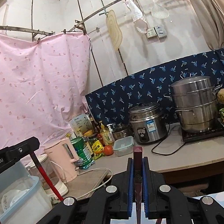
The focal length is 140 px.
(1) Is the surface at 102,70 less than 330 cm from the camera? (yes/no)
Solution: yes
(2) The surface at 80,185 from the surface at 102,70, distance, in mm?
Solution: approximately 1091 mm
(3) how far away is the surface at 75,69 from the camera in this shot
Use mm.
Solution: approximately 1248 mm
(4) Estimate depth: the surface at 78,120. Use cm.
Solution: approximately 126.6 cm
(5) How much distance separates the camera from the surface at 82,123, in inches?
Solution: approximately 50.6 in
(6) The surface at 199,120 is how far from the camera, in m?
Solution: approximately 0.661 m
